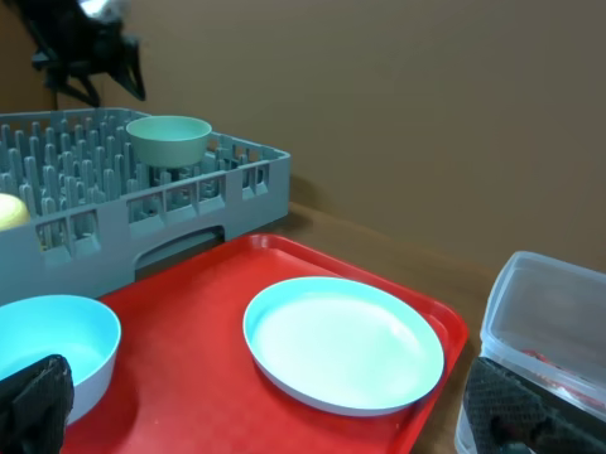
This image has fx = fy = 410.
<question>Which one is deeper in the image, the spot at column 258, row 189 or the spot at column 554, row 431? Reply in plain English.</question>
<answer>Between the spot at column 554, row 431 and the spot at column 258, row 189, the one lying at greater depth is the spot at column 258, row 189.</answer>
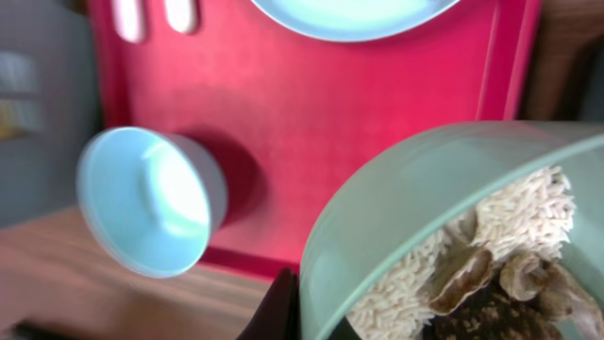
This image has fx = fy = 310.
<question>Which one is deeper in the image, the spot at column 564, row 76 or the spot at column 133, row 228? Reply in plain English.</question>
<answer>Between the spot at column 133, row 228 and the spot at column 564, row 76, the one lying at greater depth is the spot at column 133, row 228.</answer>
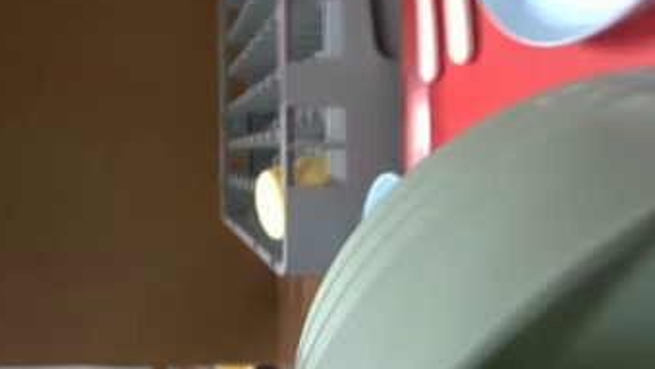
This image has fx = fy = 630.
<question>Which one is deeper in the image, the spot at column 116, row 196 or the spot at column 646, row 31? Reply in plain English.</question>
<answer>Between the spot at column 646, row 31 and the spot at column 116, row 196, the one lying at greater depth is the spot at column 116, row 196.</answer>
